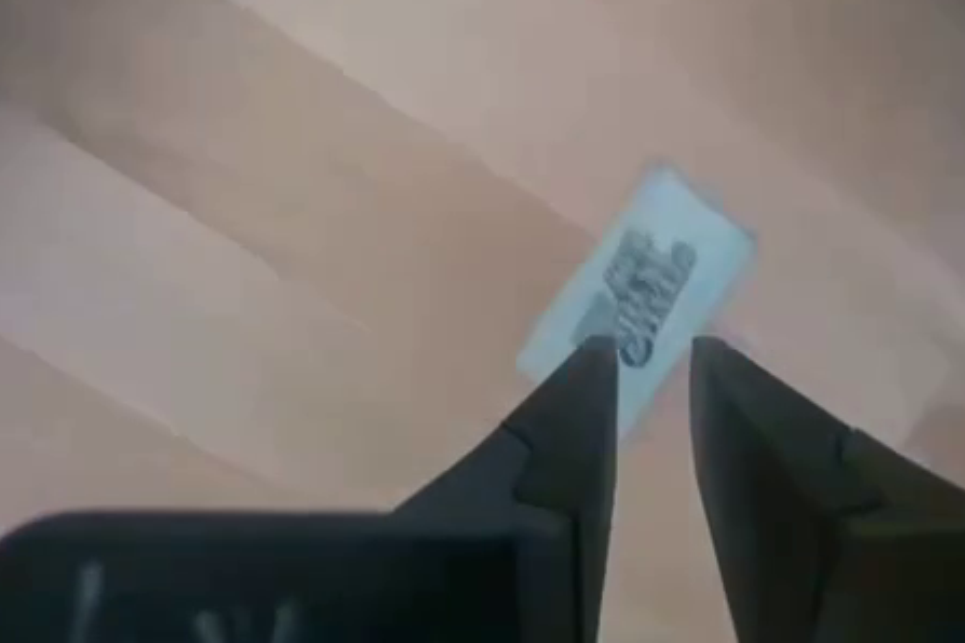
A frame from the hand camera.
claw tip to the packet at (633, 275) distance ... 2.9 in
